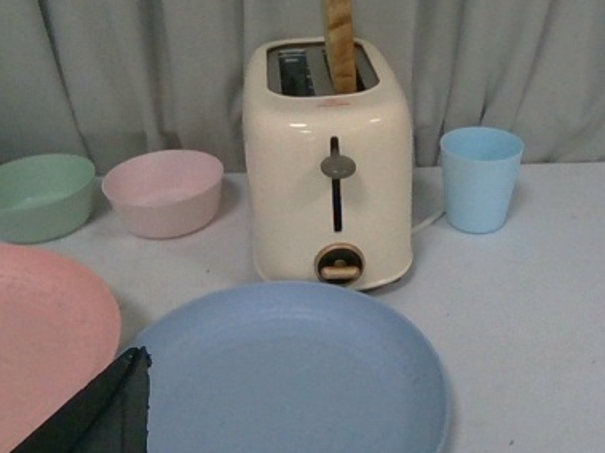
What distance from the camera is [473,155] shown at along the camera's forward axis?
0.633 m

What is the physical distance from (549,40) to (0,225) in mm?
567

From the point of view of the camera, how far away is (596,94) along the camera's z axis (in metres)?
0.662

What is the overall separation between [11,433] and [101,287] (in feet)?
0.398

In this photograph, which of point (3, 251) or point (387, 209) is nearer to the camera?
point (387, 209)

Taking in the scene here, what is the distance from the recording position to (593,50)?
0.633 meters

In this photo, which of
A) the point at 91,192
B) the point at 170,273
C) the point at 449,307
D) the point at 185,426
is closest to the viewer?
the point at 185,426

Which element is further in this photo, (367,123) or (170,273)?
(170,273)

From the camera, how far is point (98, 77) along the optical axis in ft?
2.181

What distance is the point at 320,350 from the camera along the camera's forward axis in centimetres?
47.4

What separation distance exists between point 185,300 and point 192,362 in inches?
3.21

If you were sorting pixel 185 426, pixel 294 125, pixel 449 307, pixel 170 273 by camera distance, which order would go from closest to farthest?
1. pixel 185 426
2. pixel 294 125
3. pixel 449 307
4. pixel 170 273

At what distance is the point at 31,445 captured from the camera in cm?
7.8

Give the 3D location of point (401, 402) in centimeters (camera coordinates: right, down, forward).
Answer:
(6.6, 11.7, 42.4)

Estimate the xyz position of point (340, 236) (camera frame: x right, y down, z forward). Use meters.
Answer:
(0.030, 0.008, 0.490)

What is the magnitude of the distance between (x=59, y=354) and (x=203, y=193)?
197 mm

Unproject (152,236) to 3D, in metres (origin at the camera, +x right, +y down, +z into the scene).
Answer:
(-0.144, 0.010, 0.618)

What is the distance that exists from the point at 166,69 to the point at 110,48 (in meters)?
0.058

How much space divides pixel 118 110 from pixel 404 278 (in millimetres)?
360

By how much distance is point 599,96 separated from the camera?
2.176 ft

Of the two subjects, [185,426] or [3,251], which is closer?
[185,426]

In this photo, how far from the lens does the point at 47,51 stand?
2.115ft

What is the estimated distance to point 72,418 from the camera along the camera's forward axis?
82mm
